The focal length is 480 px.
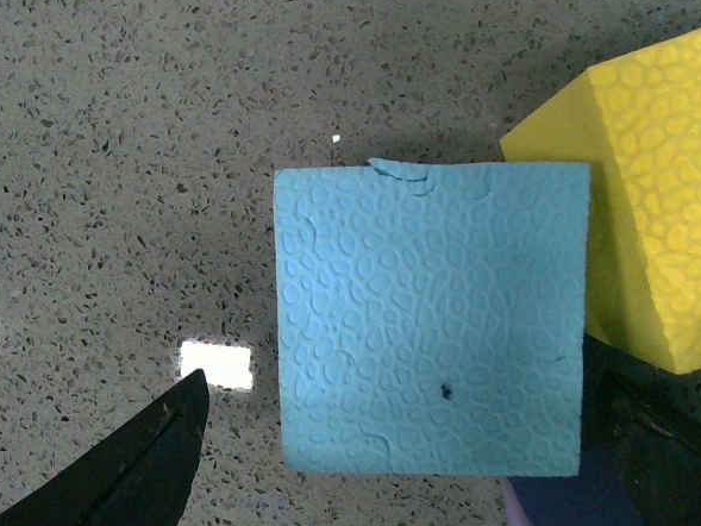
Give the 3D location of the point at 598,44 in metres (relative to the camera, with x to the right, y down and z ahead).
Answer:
(0.072, -0.064, 0.138)

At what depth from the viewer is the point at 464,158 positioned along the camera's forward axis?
0.142m

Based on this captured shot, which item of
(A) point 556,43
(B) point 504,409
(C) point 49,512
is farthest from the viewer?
(A) point 556,43

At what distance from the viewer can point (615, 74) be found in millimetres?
81

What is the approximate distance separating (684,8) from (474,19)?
6.0 cm

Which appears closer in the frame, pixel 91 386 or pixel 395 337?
pixel 395 337

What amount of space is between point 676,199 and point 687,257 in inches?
0.40

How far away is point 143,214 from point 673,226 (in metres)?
0.139

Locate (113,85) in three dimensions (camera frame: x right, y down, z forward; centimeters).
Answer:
(-7.3, -5.5, 14.8)

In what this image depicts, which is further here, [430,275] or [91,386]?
[91,386]

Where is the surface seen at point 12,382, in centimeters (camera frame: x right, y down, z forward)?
(-11.1, 3.9, 15.4)

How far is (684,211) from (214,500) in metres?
0.151

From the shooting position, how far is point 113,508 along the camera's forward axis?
6.6 cm

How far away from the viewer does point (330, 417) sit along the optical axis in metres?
0.088

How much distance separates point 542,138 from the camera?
110 mm

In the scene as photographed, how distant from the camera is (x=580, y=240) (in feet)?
0.275

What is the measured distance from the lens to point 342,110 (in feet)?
0.472

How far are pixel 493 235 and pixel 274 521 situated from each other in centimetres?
12.1

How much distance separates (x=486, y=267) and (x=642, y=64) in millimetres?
43

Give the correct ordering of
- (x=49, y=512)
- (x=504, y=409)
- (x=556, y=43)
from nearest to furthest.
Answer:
(x=49, y=512) → (x=504, y=409) → (x=556, y=43)

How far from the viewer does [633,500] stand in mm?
88

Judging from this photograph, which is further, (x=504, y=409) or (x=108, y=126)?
(x=108, y=126)

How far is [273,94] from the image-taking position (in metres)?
0.145
